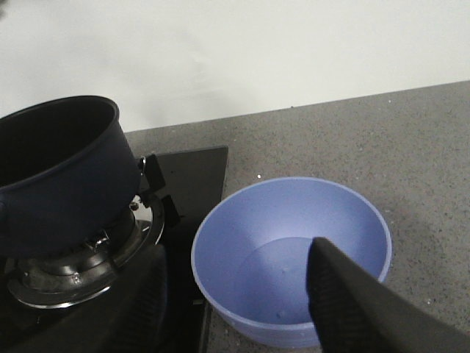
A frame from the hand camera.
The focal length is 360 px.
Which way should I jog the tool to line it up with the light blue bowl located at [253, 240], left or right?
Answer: right
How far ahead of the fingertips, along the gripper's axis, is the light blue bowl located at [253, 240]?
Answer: 206 mm
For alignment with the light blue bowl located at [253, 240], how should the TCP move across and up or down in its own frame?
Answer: 18 mm to the right, 118 mm down
